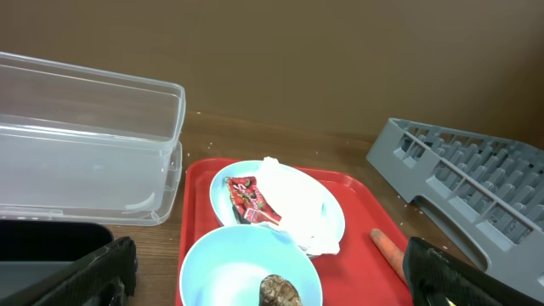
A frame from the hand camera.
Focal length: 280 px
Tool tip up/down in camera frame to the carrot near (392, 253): down
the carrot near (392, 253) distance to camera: 344 millimeters
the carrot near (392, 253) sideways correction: 151 millimeters right
